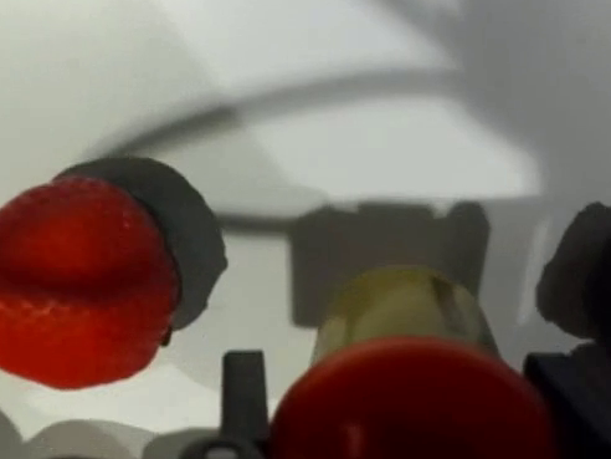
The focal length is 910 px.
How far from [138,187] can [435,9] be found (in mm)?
76

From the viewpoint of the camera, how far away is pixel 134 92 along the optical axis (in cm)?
20.1

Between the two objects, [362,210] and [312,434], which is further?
[362,210]

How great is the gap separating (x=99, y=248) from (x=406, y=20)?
7.9 centimetres

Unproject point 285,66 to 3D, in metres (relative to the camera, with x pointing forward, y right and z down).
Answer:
(0.198, -0.005, -0.035)

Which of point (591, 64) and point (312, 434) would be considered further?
point (591, 64)

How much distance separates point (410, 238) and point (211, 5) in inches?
2.70

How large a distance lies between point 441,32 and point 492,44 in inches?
0.42

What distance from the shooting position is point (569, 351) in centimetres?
22.3

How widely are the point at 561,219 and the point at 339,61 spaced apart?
0.202 ft

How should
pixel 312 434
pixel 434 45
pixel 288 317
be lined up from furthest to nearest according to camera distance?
pixel 288 317 > pixel 434 45 > pixel 312 434

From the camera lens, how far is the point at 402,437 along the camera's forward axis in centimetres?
14.2

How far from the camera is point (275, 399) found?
231 millimetres

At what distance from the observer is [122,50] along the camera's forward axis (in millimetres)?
198

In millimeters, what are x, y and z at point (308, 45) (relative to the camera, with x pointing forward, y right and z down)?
(196, 0, -39)

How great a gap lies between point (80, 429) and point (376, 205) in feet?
0.328

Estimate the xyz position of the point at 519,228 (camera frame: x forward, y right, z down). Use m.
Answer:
(0.211, 0.048, 0.000)

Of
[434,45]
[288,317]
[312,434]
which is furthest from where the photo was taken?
[288,317]

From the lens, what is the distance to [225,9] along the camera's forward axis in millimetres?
194

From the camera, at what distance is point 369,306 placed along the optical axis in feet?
0.567

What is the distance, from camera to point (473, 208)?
0.688ft

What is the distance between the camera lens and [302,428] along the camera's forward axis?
143mm
